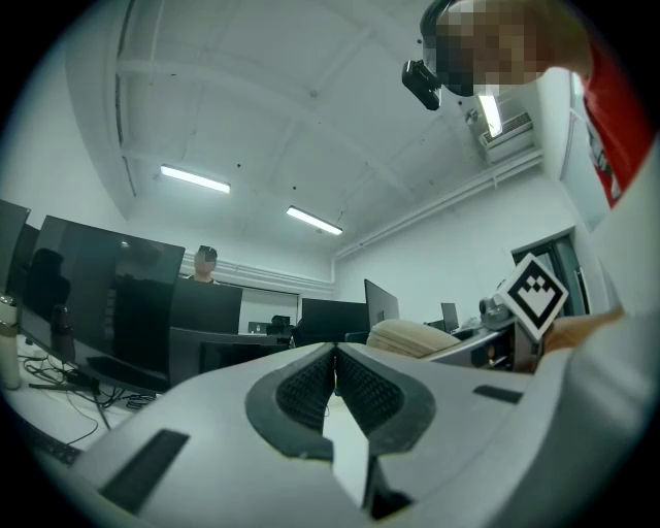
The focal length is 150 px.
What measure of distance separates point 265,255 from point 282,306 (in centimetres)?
131.8

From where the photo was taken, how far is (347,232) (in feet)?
13.384

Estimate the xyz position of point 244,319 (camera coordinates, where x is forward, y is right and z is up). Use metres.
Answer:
(3.096, -1.906, -1.236)

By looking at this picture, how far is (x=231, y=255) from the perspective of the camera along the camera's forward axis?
3086 mm

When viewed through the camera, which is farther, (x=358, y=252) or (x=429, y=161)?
(x=358, y=252)

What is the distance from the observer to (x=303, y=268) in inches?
157.23

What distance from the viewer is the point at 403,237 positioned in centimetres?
292.5

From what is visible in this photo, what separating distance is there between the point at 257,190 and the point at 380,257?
2865mm

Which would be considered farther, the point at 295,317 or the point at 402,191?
the point at 295,317

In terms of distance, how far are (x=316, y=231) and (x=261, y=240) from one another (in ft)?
4.543

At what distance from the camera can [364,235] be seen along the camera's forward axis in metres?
3.640

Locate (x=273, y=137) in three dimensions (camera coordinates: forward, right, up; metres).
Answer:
(1.842, -0.836, 1.855)

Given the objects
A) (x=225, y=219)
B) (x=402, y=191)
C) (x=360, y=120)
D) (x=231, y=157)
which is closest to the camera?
(x=360, y=120)

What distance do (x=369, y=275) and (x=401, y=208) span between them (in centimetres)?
164.1

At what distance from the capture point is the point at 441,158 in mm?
1999

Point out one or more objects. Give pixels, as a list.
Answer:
- case [413,336]

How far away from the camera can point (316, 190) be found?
9.269 feet

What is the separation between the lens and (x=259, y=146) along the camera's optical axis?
1950 mm
